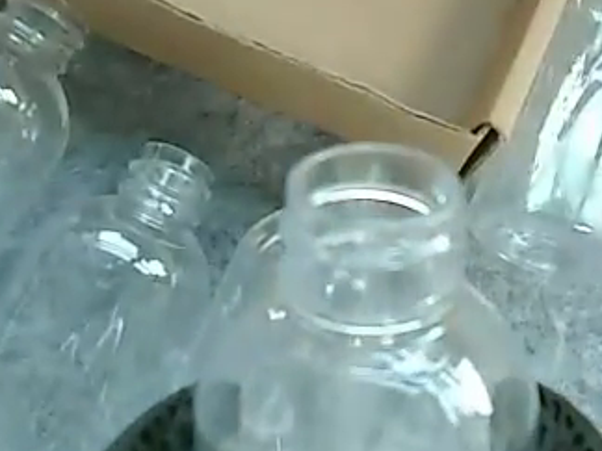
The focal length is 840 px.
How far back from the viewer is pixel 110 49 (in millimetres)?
231

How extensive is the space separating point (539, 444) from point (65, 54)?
15.3 centimetres

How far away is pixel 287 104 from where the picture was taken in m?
0.218

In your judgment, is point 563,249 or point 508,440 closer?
point 508,440

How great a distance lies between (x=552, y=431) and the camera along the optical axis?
0.364ft

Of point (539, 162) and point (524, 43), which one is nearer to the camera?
point (524, 43)

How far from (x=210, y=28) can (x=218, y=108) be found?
0.037 m

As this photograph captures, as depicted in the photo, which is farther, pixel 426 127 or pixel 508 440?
pixel 426 127

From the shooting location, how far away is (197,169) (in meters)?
0.220

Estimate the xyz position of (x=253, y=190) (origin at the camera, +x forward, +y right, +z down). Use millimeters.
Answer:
(222, -12, -9)

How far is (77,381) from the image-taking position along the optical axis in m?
0.207

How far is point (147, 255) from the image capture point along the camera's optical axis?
0.709 feet

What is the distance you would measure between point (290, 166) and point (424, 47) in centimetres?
5.1

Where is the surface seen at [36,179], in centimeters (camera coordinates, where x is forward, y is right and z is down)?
(22.1, -6.6, -1.2)

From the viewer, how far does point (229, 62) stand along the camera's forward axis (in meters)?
0.208

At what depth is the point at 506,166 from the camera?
0.225 meters

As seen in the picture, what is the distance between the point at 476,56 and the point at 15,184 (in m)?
0.126

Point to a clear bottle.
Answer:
[368,255]
